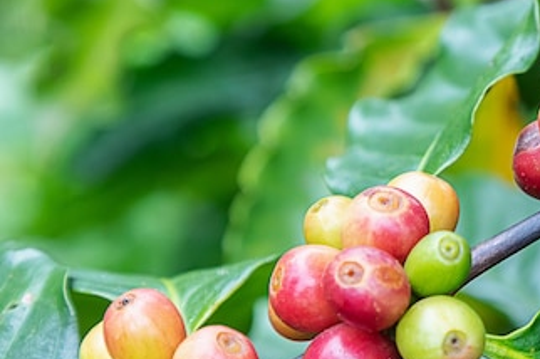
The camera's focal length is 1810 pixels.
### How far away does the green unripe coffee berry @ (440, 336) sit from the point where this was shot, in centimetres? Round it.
26

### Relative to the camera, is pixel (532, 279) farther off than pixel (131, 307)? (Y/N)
Y.

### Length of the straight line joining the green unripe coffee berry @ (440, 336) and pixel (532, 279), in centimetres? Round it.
12

